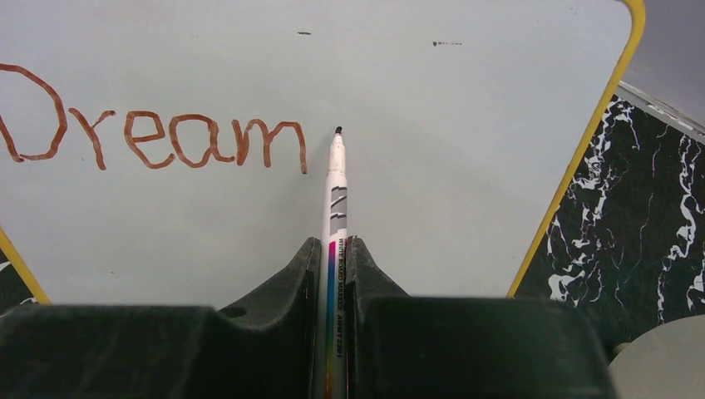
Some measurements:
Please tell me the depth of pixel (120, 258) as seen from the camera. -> about 228 mm
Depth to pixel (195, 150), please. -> about 192 mm
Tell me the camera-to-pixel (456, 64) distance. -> about 183 mm
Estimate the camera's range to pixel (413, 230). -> about 245 mm
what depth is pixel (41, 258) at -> about 221 mm
